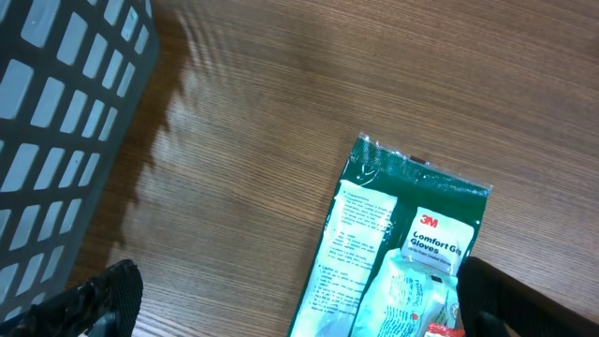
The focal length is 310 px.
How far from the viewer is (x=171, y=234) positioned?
10.91 inches

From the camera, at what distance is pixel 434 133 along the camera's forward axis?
29.3 cm

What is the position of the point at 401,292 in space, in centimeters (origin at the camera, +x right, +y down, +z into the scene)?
(7.7, 9.4, 23.2)

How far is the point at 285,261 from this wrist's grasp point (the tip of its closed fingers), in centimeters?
19.1

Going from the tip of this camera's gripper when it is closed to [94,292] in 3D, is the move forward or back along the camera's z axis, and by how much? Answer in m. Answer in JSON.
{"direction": "back", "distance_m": 0.022}

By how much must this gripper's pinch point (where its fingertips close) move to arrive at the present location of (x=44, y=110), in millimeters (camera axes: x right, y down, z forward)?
(-136, -65, 66)

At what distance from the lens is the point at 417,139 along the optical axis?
0.956ft

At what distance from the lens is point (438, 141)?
0.292m

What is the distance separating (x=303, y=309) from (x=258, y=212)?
0.093 m

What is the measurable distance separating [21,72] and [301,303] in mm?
241

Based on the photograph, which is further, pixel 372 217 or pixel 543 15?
pixel 543 15

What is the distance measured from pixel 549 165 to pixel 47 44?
1.317 feet

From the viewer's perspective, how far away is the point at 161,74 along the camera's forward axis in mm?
287

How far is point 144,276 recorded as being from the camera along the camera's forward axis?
0.274 meters

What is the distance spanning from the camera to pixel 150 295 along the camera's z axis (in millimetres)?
273

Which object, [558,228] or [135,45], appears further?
[558,228]

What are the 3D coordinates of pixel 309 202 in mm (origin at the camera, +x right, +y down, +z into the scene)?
(8, 31, 283)

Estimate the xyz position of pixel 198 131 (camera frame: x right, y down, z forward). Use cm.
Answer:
(-9.5, -3.5, 28.4)

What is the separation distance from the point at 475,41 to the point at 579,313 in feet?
0.918

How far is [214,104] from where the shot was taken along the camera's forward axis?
0.287 m

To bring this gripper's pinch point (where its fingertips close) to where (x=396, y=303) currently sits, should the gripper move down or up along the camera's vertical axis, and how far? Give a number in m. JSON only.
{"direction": "down", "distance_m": 0.069}

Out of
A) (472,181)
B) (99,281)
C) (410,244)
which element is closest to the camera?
(99,281)

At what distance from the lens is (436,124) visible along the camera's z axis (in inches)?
11.55

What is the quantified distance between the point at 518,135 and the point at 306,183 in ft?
0.701

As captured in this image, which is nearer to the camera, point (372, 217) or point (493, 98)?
point (372, 217)

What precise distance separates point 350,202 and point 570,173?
22.3 cm

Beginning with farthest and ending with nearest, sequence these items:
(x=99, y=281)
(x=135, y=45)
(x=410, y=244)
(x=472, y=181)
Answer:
(x=472, y=181), (x=410, y=244), (x=135, y=45), (x=99, y=281)
